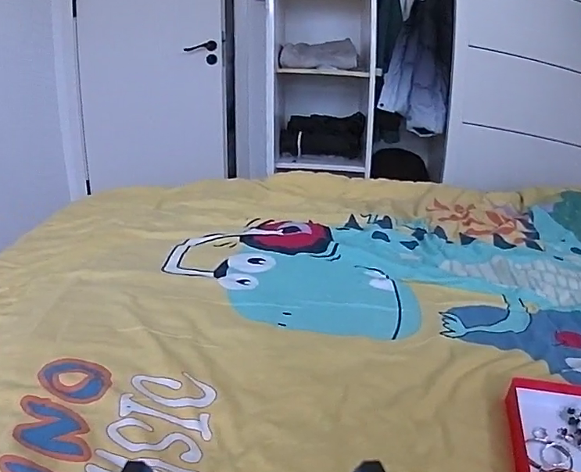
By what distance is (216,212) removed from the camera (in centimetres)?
120.5

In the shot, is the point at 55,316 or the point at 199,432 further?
the point at 55,316

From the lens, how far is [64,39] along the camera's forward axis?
2202mm

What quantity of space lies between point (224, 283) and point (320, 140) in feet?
3.972

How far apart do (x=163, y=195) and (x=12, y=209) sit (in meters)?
1.076

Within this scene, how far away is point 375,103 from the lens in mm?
1785

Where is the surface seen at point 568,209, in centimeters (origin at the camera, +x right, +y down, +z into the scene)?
(79.4, -11.6, 122.2)

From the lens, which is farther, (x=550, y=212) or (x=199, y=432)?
(x=550, y=212)

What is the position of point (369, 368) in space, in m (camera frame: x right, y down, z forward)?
(0.106, 0.172, 0.612)

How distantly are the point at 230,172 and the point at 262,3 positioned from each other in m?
0.839

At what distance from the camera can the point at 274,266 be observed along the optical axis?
2.956 ft

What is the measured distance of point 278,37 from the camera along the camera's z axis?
1.816 metres

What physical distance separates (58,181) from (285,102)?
1261mm

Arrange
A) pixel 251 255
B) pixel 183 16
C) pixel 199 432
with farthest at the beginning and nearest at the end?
pixel 183 16 → pixel 251 255 → pixel 199 432

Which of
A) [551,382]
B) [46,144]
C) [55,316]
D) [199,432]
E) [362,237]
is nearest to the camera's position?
[199,432]

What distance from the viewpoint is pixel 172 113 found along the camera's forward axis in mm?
2217

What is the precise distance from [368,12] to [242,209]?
1059 mm

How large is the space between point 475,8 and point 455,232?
98.3 centimetres

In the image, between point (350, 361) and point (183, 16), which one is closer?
point (350, 361)

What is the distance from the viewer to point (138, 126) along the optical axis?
2296mm

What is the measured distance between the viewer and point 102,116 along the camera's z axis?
2.326 metres

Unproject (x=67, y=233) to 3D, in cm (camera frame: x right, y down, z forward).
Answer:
(-55.1, -2.6, 111.2)

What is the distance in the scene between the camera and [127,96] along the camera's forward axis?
2.252 meters
